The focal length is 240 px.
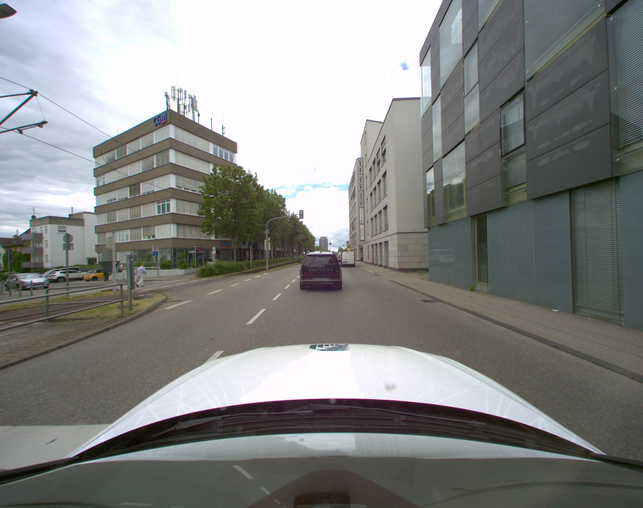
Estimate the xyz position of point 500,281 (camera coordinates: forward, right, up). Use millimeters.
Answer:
(8097, 5889, -948)

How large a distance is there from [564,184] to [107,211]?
54530 mm

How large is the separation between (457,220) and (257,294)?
933cm

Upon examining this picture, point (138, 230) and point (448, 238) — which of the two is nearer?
point (448, 238)

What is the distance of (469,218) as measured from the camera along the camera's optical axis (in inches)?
391

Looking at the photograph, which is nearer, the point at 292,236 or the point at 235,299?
the point at 235,299

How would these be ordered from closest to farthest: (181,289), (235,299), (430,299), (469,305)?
(469,305)
(430,299)
(235,299)
(181,289)

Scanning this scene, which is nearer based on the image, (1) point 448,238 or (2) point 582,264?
(2) point 582,264

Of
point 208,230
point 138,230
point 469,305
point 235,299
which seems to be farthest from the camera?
point 138,230

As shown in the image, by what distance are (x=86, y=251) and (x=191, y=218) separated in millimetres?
34706

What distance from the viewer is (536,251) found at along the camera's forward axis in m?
6.65

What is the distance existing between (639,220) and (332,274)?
7.89 metres

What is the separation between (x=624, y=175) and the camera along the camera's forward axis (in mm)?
4651

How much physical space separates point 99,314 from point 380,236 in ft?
79.5

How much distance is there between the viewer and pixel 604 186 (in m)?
5.05

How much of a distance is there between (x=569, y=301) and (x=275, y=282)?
12.6 metres

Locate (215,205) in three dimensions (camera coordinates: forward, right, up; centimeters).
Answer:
(2475, -1140, 477)

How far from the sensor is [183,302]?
870 cm

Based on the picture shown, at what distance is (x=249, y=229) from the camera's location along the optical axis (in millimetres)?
33941

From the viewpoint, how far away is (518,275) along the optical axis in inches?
290

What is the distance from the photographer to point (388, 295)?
30.3ft

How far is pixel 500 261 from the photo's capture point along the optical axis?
8136 millimetres

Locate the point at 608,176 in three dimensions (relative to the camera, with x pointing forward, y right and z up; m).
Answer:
(4.83, 5.66, 1.50)
